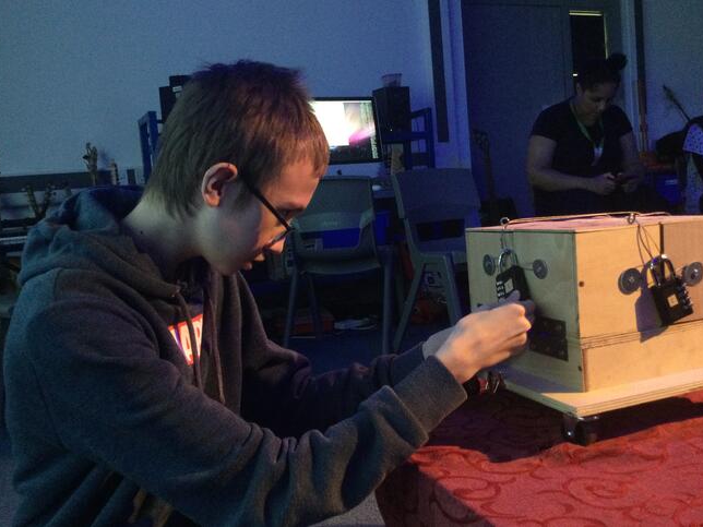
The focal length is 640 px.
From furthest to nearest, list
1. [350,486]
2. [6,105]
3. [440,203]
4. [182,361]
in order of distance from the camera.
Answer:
[6,105] → [440,203] → [182,361] → [350,486]

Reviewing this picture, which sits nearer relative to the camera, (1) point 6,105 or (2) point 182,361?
(2) point 182,361

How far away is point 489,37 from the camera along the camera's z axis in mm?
4641

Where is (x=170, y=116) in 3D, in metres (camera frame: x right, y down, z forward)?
(-0.22, -0.18, 0.77)

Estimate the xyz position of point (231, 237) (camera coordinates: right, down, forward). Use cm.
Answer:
(-14, -3, 76)

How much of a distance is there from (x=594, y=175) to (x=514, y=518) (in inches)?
87.7

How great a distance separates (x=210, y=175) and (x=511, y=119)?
4.38m

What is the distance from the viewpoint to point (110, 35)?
3.89 meters

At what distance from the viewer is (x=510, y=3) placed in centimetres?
468

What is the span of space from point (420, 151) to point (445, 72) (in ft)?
1.85

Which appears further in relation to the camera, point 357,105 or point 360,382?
point 357,105

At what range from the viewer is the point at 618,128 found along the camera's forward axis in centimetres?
262

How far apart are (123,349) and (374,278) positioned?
3510mm

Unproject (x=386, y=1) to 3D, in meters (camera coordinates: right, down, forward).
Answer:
(0.24, -1.80, 4.39)

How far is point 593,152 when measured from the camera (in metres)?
2.56

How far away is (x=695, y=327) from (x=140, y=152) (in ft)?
12.0

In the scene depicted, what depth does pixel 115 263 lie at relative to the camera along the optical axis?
27.2 inches

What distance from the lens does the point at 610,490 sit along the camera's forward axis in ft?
2.05

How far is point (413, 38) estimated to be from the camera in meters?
4.44

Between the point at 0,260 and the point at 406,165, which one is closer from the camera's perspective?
the point at 0,260

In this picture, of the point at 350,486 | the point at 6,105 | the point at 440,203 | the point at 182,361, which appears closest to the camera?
the point at 350,486

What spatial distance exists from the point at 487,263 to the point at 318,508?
0.48m

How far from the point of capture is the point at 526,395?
0.84m
